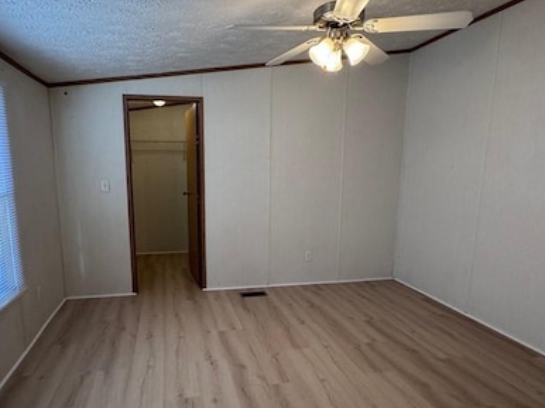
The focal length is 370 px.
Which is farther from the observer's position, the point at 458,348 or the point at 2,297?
the point at 458,348

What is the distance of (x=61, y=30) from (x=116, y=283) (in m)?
2.50

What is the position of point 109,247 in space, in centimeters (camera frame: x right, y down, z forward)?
(-174, 47, 372)

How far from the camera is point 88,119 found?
356 cm

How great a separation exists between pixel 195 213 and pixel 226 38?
197 centimetres

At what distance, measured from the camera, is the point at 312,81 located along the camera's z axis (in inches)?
161

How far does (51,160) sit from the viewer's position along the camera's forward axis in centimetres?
342

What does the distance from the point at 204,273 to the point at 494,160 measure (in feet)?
9.44

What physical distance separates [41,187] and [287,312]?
2.51m

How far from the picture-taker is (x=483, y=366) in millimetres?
2576

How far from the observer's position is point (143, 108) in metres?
5.25

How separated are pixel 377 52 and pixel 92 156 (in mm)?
2753

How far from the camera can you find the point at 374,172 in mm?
4304

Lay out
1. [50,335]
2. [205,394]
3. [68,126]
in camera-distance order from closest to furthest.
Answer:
[205,394], [50,335], [68,126]

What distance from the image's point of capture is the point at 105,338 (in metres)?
2.80

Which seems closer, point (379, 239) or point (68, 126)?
point (68, 126)

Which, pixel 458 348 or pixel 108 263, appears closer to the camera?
pixel 458 348

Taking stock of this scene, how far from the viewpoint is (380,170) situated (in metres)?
4.32

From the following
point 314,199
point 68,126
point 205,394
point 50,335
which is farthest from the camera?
point 314,199

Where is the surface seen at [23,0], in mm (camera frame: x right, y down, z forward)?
(-1250, -1008, 1797)

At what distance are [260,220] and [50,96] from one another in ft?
8.02

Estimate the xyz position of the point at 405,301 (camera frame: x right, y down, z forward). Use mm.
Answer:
(1309, 991, 3783)

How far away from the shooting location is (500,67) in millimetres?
3122
